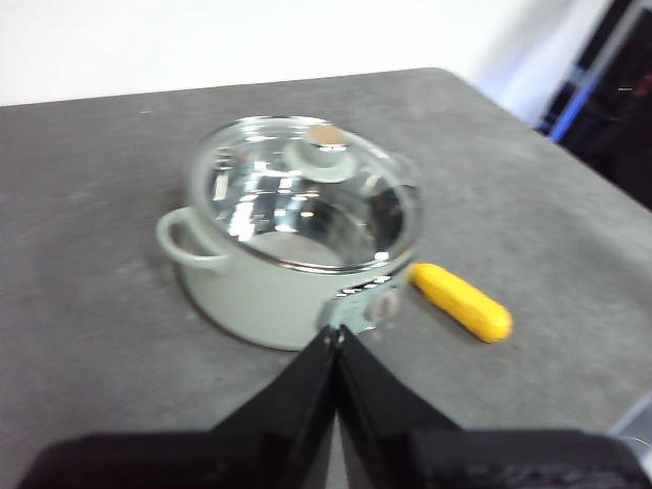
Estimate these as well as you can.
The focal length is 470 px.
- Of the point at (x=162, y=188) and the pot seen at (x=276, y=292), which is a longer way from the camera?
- That's the point at (x=162, y=188).
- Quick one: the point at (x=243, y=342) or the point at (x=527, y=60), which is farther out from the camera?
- I'd go with the point at (x=527, y=60).
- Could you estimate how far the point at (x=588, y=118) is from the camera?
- Somewhere near 143.1 centimeters.
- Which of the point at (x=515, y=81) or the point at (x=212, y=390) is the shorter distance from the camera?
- The point at (x=212, y=390) is closest.
